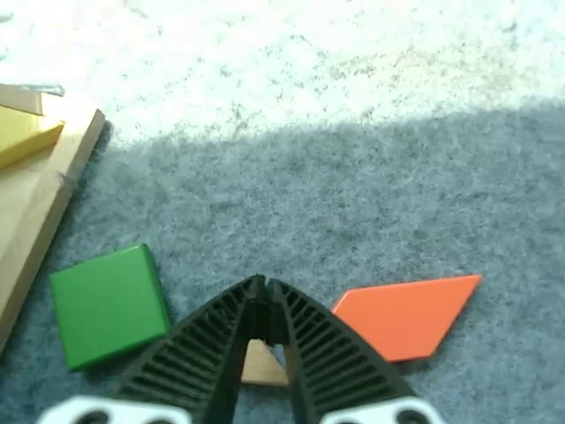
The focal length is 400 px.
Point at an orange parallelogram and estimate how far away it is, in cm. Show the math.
Position in the image: (405, 314)
Edges: (405, 283), (414, 359)
Span in the image = sqrt((414 - 405)^2 + (359 - 283)^2) = 77 px
Physical span: about 2.5 cm
Distance from the camera = focal length * physical span / span in the image = 400 * 2.5 / 77 = 13.0 cm
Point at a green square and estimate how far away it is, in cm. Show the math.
Position in the image: (108, 305)
Edges: (94, 258), (123, 355)
Span in the image = sqrt((123 - 94)^2 + (355 - 258)^2) = 101 px
Physical span: about 3.5 cm
Distance from the camera = focal length * physical span / span in the image = 400 * 3.5 / 101 = 13.9 cm
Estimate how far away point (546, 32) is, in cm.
17.9
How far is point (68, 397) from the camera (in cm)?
13.8
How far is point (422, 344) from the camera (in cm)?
13.5
